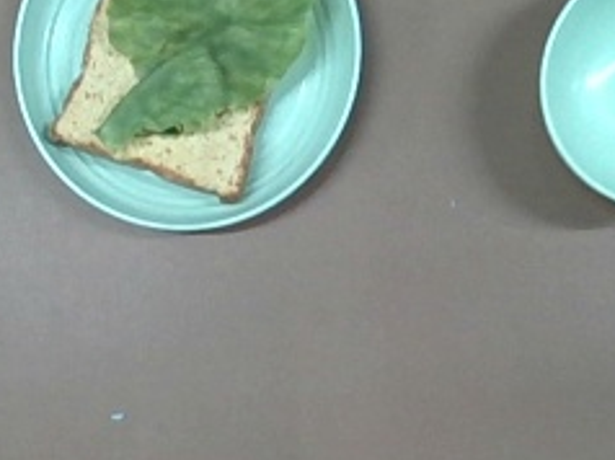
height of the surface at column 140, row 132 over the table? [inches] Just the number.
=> 1
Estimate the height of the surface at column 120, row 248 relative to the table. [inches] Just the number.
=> 0
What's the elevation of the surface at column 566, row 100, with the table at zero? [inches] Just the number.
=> 1
